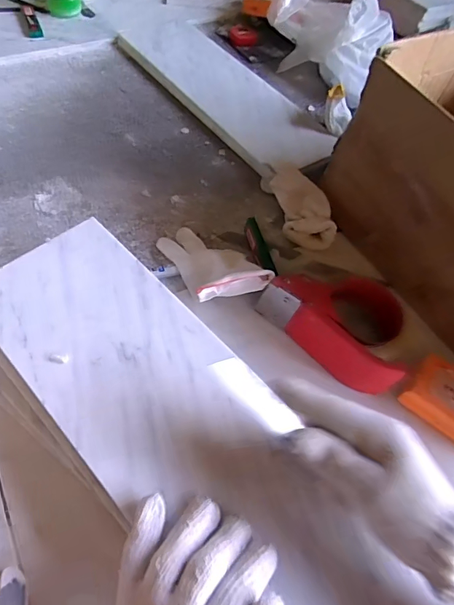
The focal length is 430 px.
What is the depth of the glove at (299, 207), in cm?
56.2
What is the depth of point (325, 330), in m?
0.420
